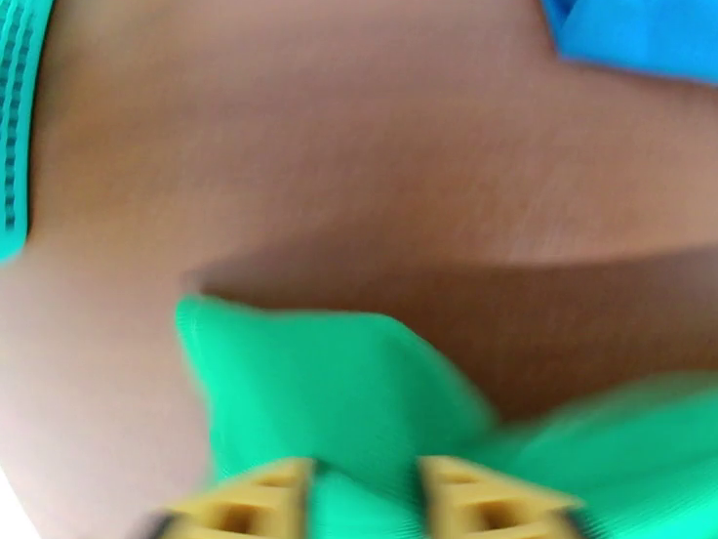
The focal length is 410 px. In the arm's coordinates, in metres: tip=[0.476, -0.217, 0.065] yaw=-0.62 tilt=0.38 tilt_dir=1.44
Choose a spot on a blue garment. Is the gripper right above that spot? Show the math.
Blue garment: at (608, 6)
Spot straight below the gripper: (385, 462)
Error right in the picture: about 0.061 m
Error up in the picture: about 0.121 m
Picture right, in the arm's axes = (cos(yaw), sin(yaw)) = (cos(-0.62), sin(-0.62)) = (0.814, -0.581)
Picture up, in the arm's axes = (-sin(yaw), cos(yaw)) = (0.581, 0.814)
Move = error right * picture right + error up * picture up = 0.061 * (0.814, -0.581) + 0.121 * (0.581, 0.814) = (0.120, 0.063) m
Goal = tip + move = (0.476, -0.217) + (0.120, 0.063) = (0.596, -0.154) m
Length of the move = sqrt(0.120^2 + 0.063^2) = 0.136 m
Lined up (within 0.02 m)? 0.136 >= 0.02, so no
